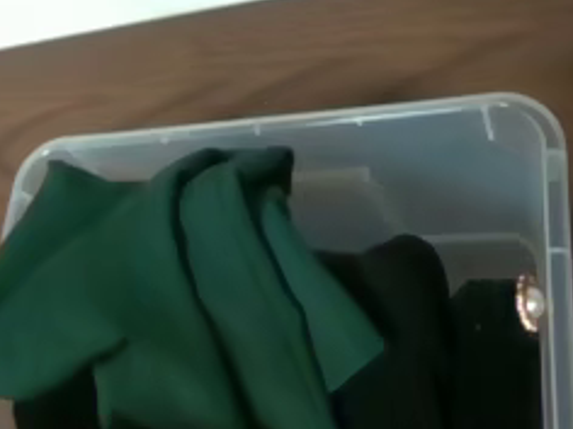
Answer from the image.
- camera to the surface at 168,153 distance pls
Use centimetres.
- Somewhere near 40.8 cm.
- How far away from the viewer does the surface at 370,78 sit? Use centimetres.
- Roughly 52.3 cm.
- What distance separates the surface at 129,98 from the camera? Use centimetres.
- 59.1 cm from the camera.
- Let me know whether the surface at 532,323 is farther from the camera than 17 cm. Write 1 for yes and 0 for no.
- 1
- Is the camera closer to the surface at 321,231 than to the surface at 98,59? Write 1 for yes and 0 for no.
- 1
- Give me the range from the camera to the surface at 205,301. Use centimetres.
- 31.6 cm.
- How much distance lies between the surface at 205,301 and the surface at 129,98, point to point? Use centimetres.
- Approximately 31.3 cm.
